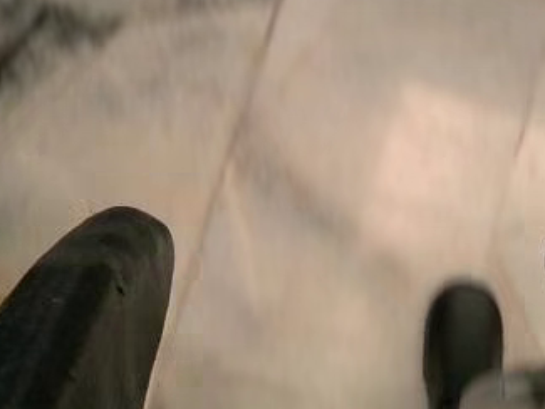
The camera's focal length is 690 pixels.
Q1. Tell me the distance between the spot at (284, 233) and the spot at (17, 64).
(1) 54.9 cm
(2) 34.7 cm
A1. 2

Q2. How much distance separates the camera from the spot at (71, 77)?
(1) 72.4 cm
(2) 132.9 cm
(3) 243.8 cm
(4) 447.1 cm
A2. 1

Q3. what depth is the spot at (364, 111) at
(1) 31.4 cm
(2) 14.9 cm
(3) 7.0 cm
(4) 66.4 cm
A3. 4

Q4. How far away from the viewer does the spot at (284, 233) sit?
(1) 301.1 cm
(2) 140.9 cm
(3) 65.9 cm
A4. 3

Q5. Camera-wise, the spot at (534, 312) or the spot at (17, 64), which is closer?
(1) the spot at (17, 64)
(2) the spot at (534, 312)
A5. 2

Q6. Tell me the distance from the camera to the spot at (312, 327).
(1) 64.3 cm
(2) 41.8 cm
A6. 1

Q7. Need depth of the spot at (470, 22) from the camera.
(1) 97.0 cm
(2) 66.7 cm
A7. 2

